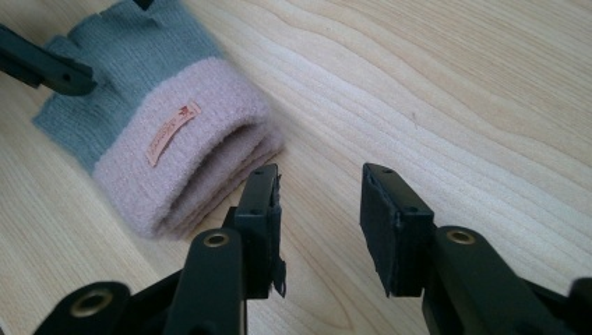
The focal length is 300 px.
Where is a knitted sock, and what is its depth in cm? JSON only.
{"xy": [169, 133], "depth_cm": 13.0}
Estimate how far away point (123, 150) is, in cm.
13.8
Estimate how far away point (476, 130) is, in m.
0.15
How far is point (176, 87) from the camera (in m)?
0.14
